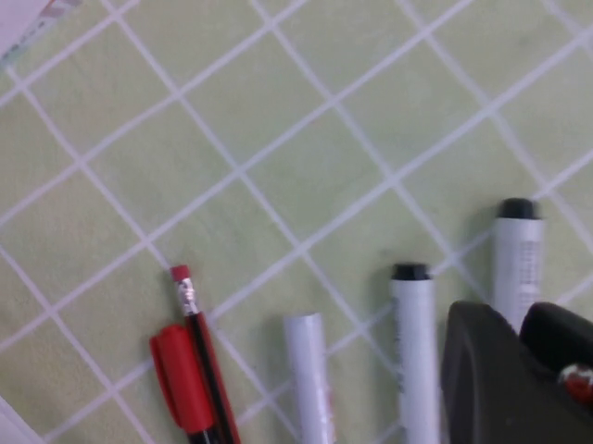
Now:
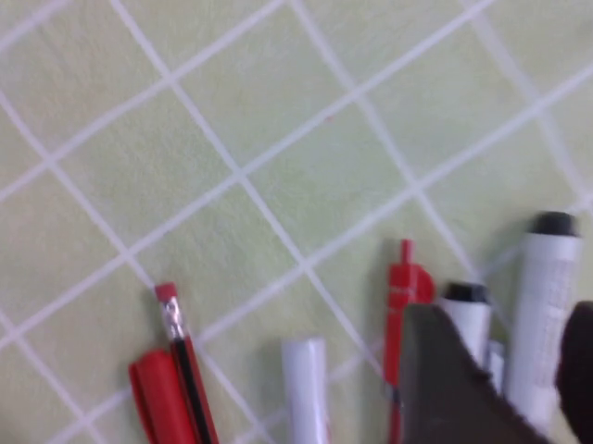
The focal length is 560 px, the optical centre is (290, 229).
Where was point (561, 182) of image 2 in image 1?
[525, 171]
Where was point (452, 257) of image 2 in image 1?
[429, 239]
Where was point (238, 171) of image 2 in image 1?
[238, 168]
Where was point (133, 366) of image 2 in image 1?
[154, 339]
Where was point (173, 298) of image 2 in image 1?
[187, 278]
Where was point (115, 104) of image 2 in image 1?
[134, 115]
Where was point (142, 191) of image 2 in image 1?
[158, 188]
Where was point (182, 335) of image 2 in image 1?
[196, 311]
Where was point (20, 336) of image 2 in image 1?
[56, 313]
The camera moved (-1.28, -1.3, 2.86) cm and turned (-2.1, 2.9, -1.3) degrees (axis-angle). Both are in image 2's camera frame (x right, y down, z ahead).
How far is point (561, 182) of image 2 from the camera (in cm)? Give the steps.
Same point in image 1: (525, 171)
Lens distortion: small
Without the rotation = (525, 171) rotated by (2.1, -2.9, 1.3) degrees = (495, 156)
Disparity in x = 495 - 561 = -66 px
Pixels from centre = 495 - 290 = 205 px
Depth = (focal length · move right - pixels from centre · move ahead) / disparity = (560 · (-1.28) - 205 · 2.86) / (-66) = (-716.8 - 586.3) / (-66) = -1303.1 / (-66) = 19.7 cm
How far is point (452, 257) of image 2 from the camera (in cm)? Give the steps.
Same point in image 1: (429, 239)
Lens distortion: small
Without the rotation = (429, 239) rotated by (2.1, -2.9, 1.3) degrees = (399, 221)
Disparity in x = 399 - 452 = -53 px
Pixels from centre = 399 - 290 = 109 px
Depth = (focal length · move right - pixels from centre · move ahead) / disparity = (560 · (-1.28) - 109 · 2.86) / (-53) = (-716.8 - 311.74) / (-53) = -1028.54 / (-53) = 19.4 cm
